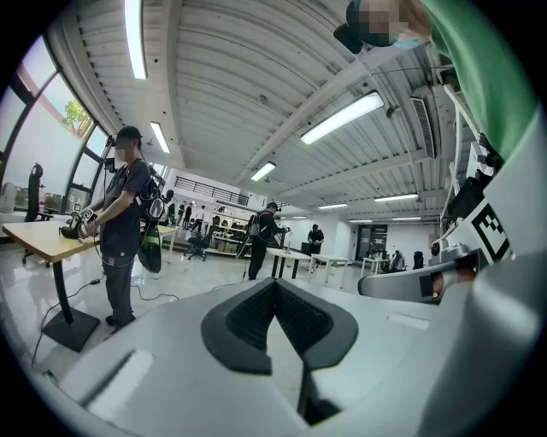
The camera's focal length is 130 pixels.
Prompt: Is the spot at (333,234) out past 10 metres from the camera? Format: JSON
Response: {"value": false}

Prompt: distance from the spot at (275,268) to the spot at (233,142)? Measure in metres. Format: JSON
Response: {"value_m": 2.86}

Prompt: which one closer to camera, the spot at (275,268) or the spot at (319,163)? Format: JSON
Response: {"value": "spot at (275,268)"}

Prompt: Which of the spot at (334,225) and the spot at (365,203) is at the front, depth-wise? Format: JSON
Response: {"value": "spot at (365,203)"}

